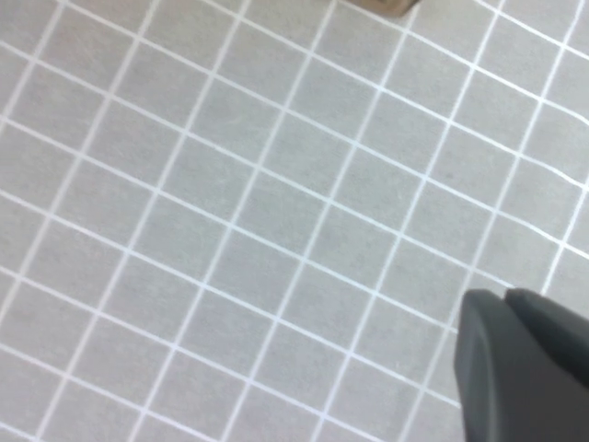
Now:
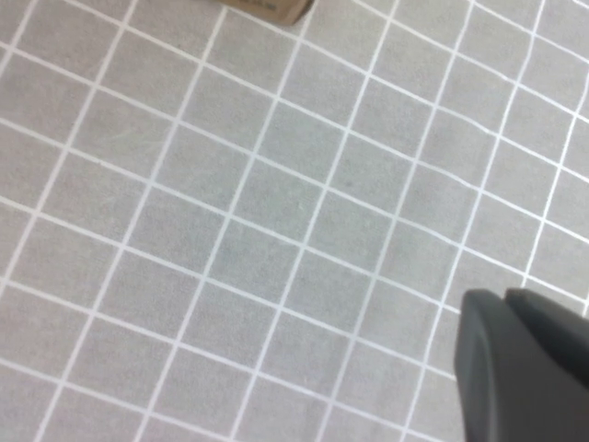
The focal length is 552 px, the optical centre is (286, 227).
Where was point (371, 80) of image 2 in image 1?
[476, 72]
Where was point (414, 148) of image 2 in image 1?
[518, 142]
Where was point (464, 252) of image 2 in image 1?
[565, 250]
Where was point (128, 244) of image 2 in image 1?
[236, 224]
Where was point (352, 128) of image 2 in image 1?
[455, 120]
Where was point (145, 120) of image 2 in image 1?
[256, 107]
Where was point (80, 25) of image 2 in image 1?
[201, 17]
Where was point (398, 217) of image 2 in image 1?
[499, 211]
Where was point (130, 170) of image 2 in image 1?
[240, 155]
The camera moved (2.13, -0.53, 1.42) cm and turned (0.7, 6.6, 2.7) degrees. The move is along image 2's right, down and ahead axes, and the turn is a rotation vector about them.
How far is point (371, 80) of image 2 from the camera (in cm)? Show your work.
Same point in image 1: (476, 72)
Lens distortion: small
Without the rotation = (476, 72) rotated by (-0.7, -6.6, -2.7) degrees = (400, 77)
Disparity in x = 400 - 371 = 29 px
Pixels from centre = 400 - 286 = 114 px
Depth = (focal length · move right - pixels from centre · move ahead) / disparity = (552 · 2.13 - 114 · 1.42) / 29 = (1175.76 - 161.88) / 29 = 1013.88 / 29 = 35.0 cm
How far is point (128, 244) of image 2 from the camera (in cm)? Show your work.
Same point in image 1: (236, 224)
Lens distortion: small
Without the rotation = (236, 224) rotated by (-0.7, -6.6, -2.7) degrees = (171, 235)
Disparity in x = 171 - 128 = 43 px
Pixels from centre = 171 - 286 = -115 px
Depth = (focal length · move right - pixels from centre · move ahead) / disparity = (552 · 2.13 - (-115) · 1.42) / 43 = (1175.76 - (-163.3)) / 43 = 1339.06 / 43 = 31.1 cm
